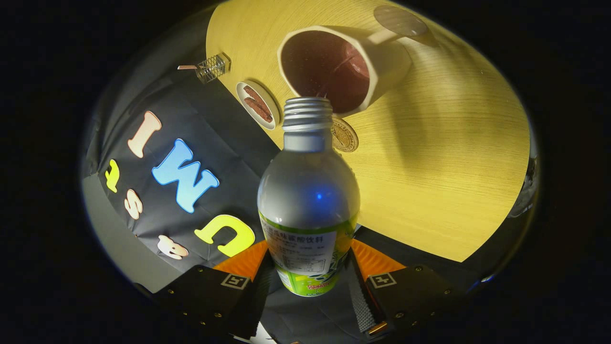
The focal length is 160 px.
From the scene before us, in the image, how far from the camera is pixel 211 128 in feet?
1.894

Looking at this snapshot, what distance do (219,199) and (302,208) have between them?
28.41 inches

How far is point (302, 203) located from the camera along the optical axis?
0.073m

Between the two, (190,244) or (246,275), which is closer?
(246,275)

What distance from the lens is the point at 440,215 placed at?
0.785 feet

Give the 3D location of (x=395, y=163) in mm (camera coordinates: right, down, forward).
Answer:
(147, -30, 245)

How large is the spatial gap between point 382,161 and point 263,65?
0.341 meters

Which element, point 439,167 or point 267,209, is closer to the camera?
point 267,209

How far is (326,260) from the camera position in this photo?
0.091 meters

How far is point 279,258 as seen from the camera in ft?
0.318

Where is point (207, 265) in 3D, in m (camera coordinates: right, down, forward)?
(-0.637, 0.621, 0.654)

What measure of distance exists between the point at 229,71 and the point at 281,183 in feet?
1.813

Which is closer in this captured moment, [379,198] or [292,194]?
[292,194]

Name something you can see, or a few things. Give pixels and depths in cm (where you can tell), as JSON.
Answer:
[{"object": "small round white dish", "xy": [258, 105], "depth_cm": 39.6}, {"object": "yellow wood-grain table", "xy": [453, 190]}, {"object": "small clear ribbed container", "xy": [213, 67]}]

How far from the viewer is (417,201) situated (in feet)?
0.900

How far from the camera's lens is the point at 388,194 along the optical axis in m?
0.343

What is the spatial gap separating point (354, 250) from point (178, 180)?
806 millimetres

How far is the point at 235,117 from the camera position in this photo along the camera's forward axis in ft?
1.996
